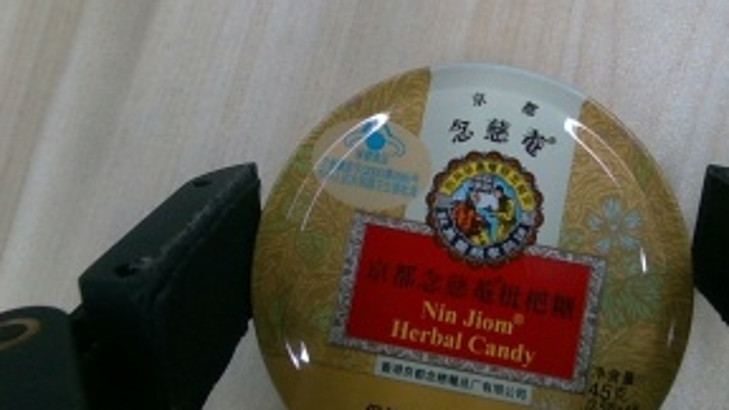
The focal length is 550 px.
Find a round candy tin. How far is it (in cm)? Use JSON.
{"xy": [472, 279], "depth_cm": 8.8}
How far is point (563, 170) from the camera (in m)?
0.089
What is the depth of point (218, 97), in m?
0.115
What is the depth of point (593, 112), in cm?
8.1
